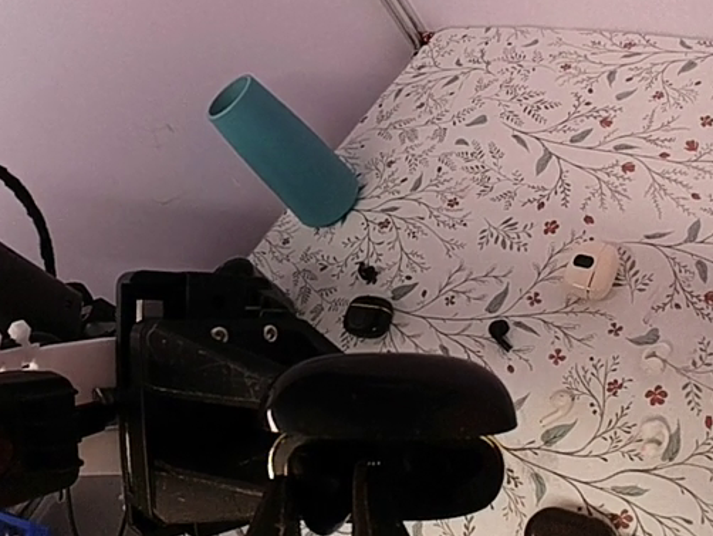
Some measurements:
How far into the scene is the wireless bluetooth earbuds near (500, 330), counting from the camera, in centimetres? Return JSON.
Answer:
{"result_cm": 41.8}
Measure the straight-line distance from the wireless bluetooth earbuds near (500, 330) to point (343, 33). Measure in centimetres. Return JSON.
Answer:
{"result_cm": 58.2}
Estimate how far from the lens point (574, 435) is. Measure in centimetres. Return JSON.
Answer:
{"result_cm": 33.8}
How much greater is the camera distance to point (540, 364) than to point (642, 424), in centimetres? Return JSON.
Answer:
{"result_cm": 7.6}
